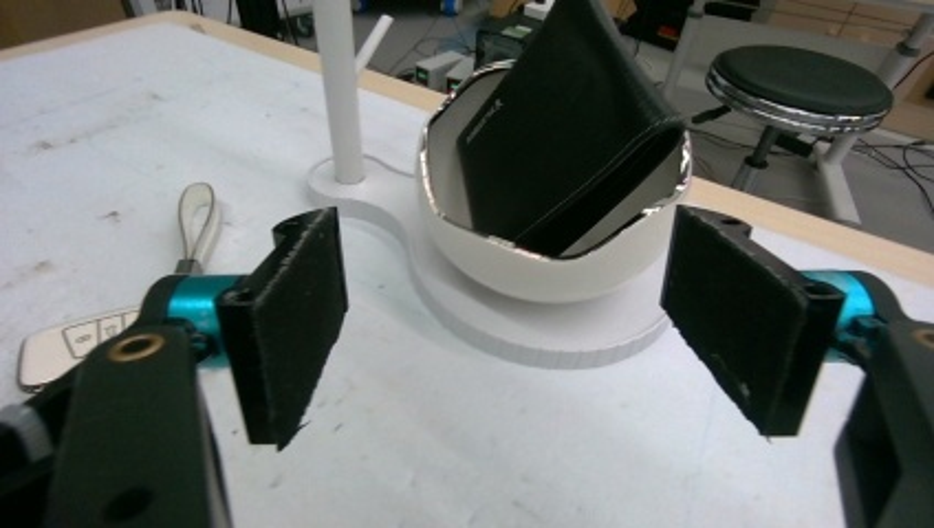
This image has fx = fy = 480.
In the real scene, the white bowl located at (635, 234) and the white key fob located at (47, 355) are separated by 261 millimeters, point to point.
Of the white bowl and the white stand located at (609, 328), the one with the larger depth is the white stand.
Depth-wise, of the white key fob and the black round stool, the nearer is the white key fob.
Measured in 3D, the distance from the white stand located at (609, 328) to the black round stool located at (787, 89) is 871 millimeters.
